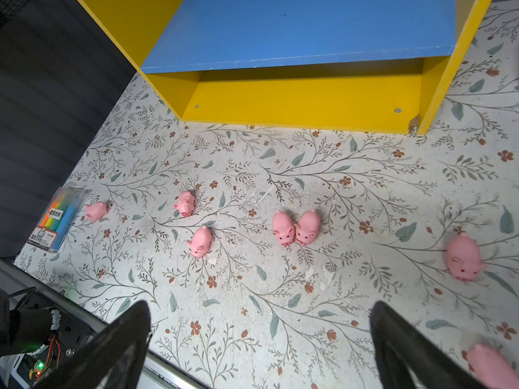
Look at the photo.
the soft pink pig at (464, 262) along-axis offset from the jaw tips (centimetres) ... 12.4
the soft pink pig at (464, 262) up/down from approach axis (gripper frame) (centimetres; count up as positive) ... -9.8
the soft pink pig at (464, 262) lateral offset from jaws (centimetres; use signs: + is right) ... 23.4
